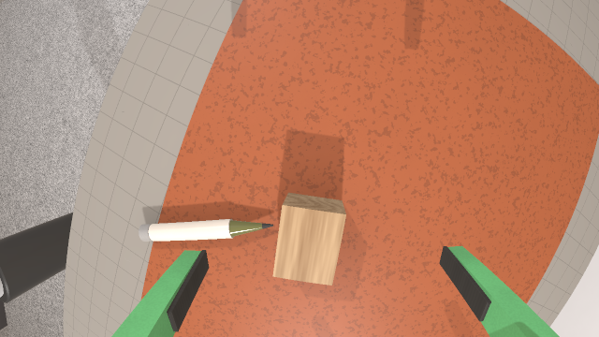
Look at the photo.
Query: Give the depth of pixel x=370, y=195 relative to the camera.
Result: Close to 200 millimeters.
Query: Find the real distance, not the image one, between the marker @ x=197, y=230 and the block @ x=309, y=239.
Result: About 83 millimeters apart.
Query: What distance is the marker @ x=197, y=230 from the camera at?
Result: Looks like 198 millimeters.
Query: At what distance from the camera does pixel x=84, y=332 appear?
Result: Depth: 244 millimeters.
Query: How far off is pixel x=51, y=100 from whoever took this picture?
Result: About 905 millimeters.
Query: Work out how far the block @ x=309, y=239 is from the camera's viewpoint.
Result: Around 170 millimeters.
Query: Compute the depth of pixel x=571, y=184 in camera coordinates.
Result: Roughly 185 millimeters from the viewpoint.
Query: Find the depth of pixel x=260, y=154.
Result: It's roughly 202 millimeters from the lens.
